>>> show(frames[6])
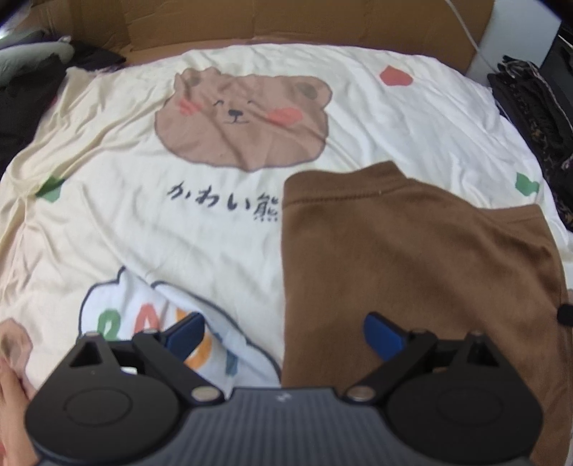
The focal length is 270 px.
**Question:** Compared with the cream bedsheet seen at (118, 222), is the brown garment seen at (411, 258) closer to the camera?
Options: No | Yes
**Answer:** Yes

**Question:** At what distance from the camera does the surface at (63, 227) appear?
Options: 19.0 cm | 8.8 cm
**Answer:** 19.0 cm

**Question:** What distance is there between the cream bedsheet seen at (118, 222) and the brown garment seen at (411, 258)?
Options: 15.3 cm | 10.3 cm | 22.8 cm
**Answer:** 22.8 cm

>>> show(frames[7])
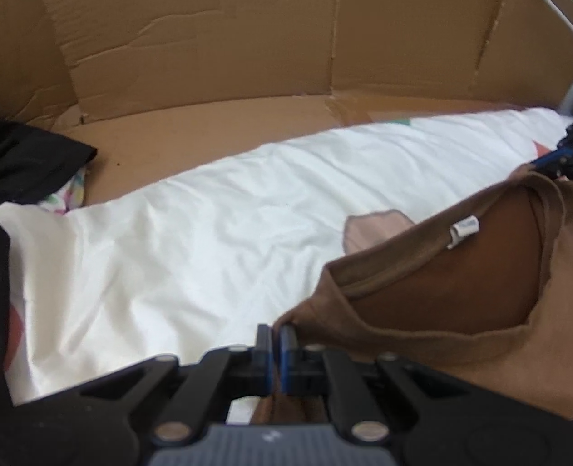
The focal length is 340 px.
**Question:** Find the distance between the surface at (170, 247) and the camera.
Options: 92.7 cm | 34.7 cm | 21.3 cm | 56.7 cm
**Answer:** 21.3 cm

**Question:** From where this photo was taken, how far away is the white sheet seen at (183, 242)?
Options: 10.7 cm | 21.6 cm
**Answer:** 21.6 cm

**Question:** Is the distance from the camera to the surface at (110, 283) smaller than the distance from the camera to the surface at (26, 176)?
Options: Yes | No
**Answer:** Yes

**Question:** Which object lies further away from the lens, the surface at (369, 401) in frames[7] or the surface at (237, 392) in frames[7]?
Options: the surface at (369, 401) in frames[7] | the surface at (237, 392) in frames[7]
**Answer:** the surface at (237, 392) in frames[7]

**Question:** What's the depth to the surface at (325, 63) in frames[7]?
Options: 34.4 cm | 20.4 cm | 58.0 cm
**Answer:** 34.4 cm

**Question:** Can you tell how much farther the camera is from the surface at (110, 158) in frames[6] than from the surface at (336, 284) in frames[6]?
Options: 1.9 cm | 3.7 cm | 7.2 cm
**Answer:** 7.2 cm

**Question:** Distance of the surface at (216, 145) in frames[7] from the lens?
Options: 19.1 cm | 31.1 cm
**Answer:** 31.1 cm

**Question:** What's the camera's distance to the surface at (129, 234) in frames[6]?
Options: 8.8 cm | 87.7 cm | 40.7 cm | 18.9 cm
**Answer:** 18.9 cm

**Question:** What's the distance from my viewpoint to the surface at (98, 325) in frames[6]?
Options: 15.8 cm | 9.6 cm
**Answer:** 15.8 cm

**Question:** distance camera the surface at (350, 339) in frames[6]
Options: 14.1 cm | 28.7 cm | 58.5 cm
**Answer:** 14.1 cm

